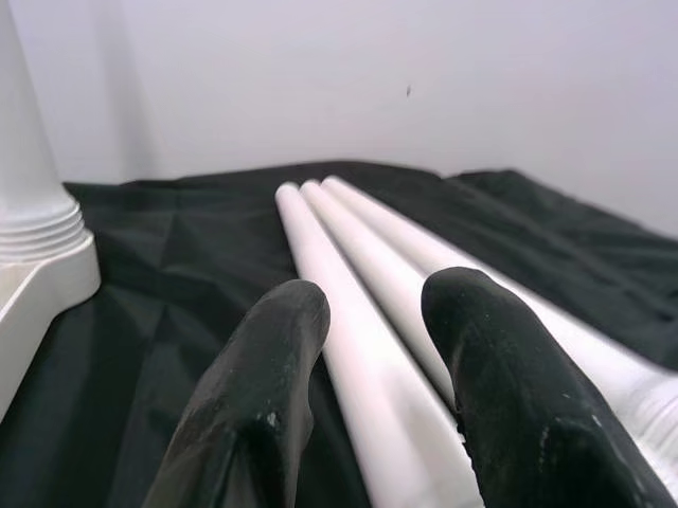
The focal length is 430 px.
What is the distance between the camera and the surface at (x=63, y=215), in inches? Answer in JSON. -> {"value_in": 10.2}
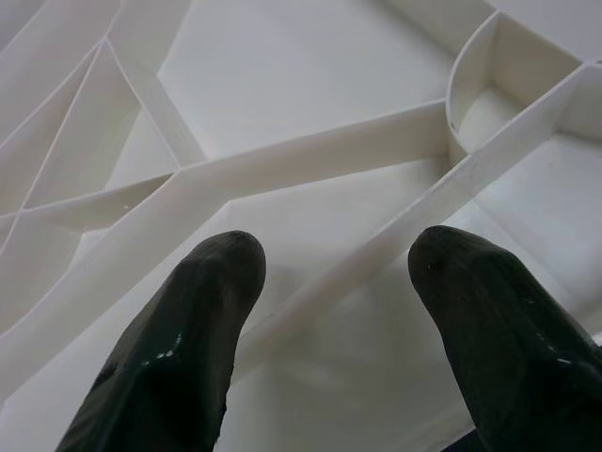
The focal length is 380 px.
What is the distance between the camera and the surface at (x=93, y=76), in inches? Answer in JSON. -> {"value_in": 7.5}
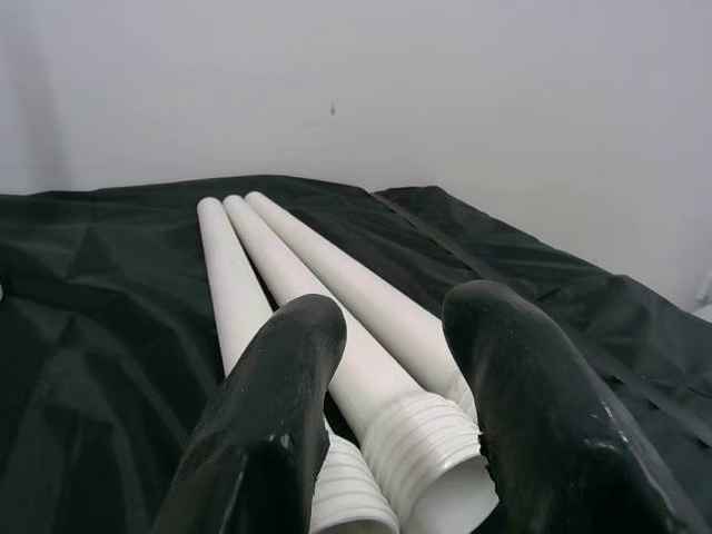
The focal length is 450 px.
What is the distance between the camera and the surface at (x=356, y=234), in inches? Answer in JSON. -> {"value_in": 18.1}
